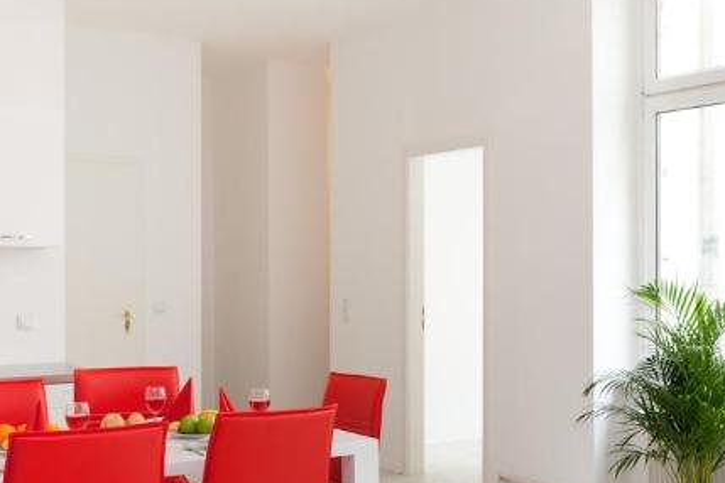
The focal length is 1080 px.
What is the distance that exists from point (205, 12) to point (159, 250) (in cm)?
166

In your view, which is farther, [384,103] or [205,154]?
[205,154]

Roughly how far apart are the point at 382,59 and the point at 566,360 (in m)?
2.61

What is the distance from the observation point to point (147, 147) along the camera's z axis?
7.58 metres

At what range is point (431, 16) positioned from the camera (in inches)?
265

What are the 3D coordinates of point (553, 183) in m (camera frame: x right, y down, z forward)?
(1.01, -0.30, 5.70)

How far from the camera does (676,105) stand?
545cm

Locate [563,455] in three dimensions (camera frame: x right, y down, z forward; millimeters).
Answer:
(1063, 1127, 5560)

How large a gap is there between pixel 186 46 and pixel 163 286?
167 centimetres

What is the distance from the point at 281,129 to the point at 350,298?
155 centimetres

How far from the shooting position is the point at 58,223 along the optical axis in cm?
571

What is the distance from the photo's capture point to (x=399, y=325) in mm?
7006

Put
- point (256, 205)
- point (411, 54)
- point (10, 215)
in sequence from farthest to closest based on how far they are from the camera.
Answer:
point (256, 205) → point (411, 54) → point (10, 215)

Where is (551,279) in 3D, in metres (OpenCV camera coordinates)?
(1.01, 0.20, 5.67)

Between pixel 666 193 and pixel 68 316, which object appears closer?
pixel 666 193

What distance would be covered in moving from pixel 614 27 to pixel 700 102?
623 millimetres

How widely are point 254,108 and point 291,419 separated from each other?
17.9 feet

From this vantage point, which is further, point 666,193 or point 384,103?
point 384,103

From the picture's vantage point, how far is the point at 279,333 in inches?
319

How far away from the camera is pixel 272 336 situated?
804 centimetres

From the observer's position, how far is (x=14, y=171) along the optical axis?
5559 millimetres

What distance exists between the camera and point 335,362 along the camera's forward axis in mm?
7681

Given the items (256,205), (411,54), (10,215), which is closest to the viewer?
(10,215)
